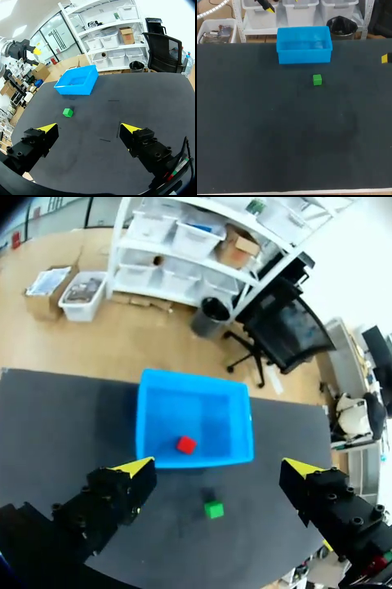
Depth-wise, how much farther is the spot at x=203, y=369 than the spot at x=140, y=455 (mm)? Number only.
1069
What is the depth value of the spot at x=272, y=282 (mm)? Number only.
1086
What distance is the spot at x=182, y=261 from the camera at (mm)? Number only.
1070
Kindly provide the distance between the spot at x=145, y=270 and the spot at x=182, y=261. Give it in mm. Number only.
317
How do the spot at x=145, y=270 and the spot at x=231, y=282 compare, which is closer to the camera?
spot at x=145, y=270
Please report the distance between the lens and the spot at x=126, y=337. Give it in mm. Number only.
1147
